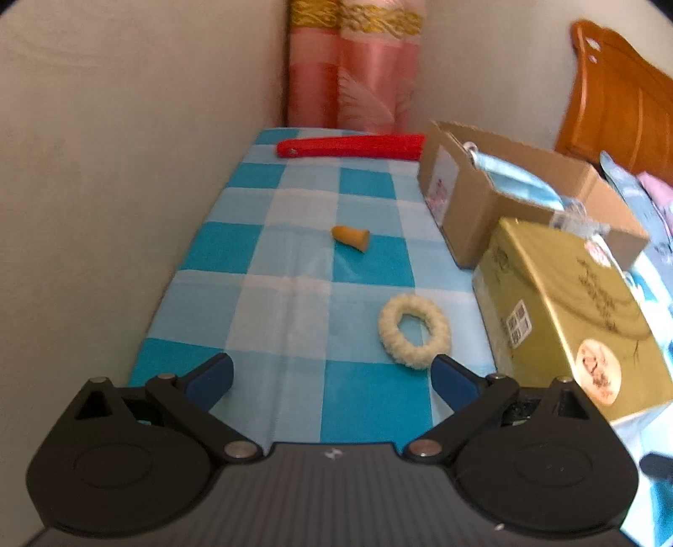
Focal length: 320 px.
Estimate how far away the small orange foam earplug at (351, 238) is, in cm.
22.2
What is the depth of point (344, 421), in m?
0.14
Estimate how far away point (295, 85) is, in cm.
45.9
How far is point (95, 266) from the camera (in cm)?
11.2
